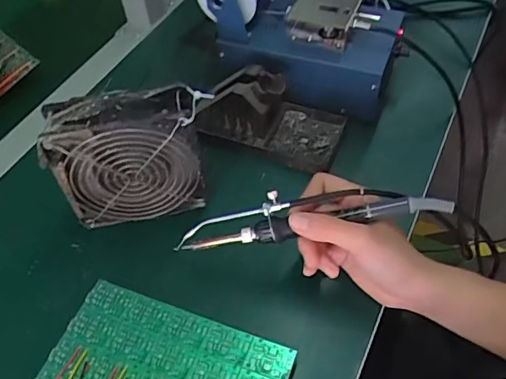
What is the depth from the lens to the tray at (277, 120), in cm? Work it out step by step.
Edge pixels: (200, 102), (334, 155)
Actual span across the line of sight: about 14.7 cm
Apparent span = sqrt((334 - 200)^2 + (155 - 102)^2) = 144 px
Focal length: about 500 px
Distance = focal length * actual span / apparent span = 500 * 14.7 / 144 = 51.0 cm
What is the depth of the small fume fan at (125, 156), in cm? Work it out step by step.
Edge pixels: (37, 156), (199, 156)
Actual span across the line of sight: about 14.1 cm
Apparent span = 199 - 37 = 162 px
Distance = focal length * actual span / apparent span = 500 * 14.1 / 162 = 43.5 cm
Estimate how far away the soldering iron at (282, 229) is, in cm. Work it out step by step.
Edge pixels: (173, 249), (454, 202)
Actual span across the line of sight: about 21.7 cm
Apparent span = sqrt((454 - 173)^2 + (249 - 202)^2) = 285 px
Distance = focal length * actual span / apparent span = 500 * 21.7 / 285 = 38.1 cm
